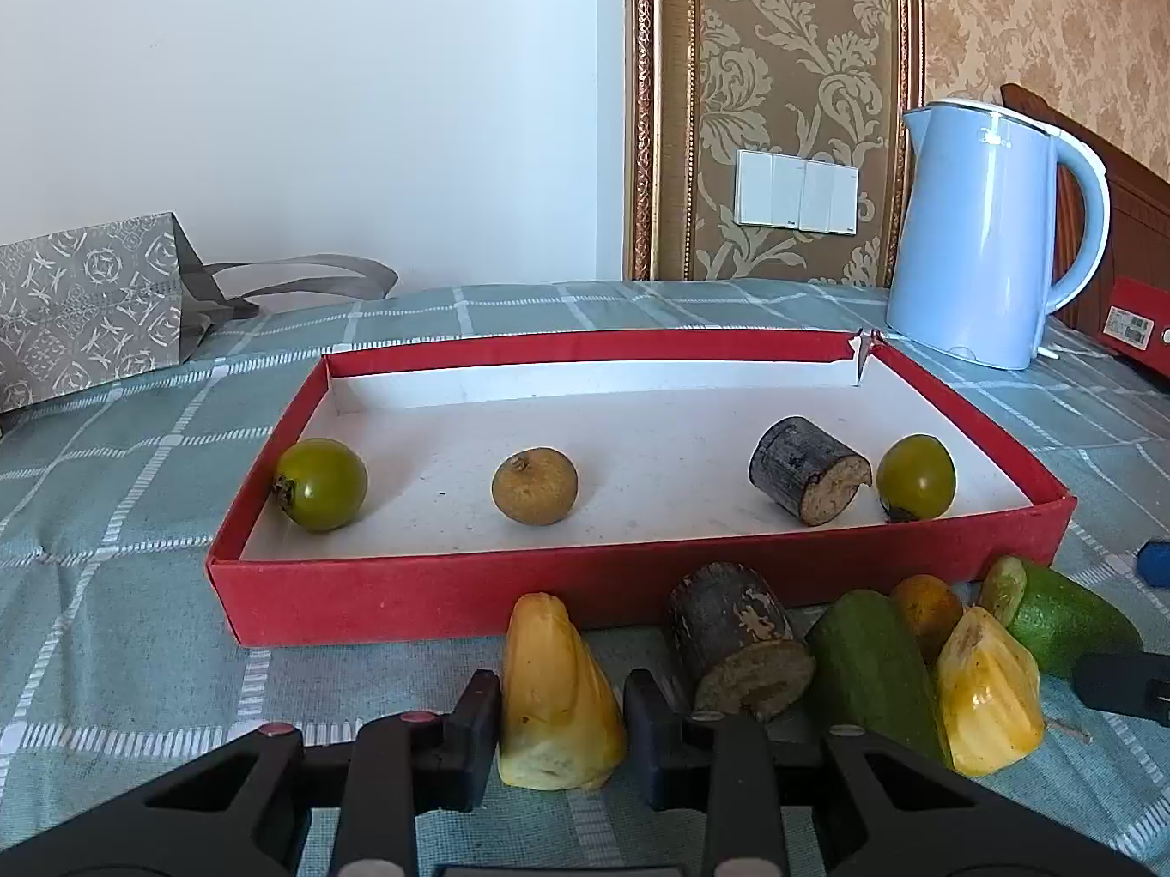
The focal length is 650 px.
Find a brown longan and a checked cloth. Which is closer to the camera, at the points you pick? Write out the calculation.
Brown longan: pixel (536, 486), depth ≈ 22.1 cm
Checked cloth: pixel (96, 607), depth ≈ 19.7 cm
Comparison: 19.7 < 22.1
Closer: checked cloth
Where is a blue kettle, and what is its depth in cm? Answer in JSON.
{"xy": [989, 229], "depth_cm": 40.6}
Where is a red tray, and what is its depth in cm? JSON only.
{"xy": [637, 581], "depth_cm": 18.1}
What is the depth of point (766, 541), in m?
0.176
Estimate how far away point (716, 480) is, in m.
0.267
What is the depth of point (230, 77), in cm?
51.0
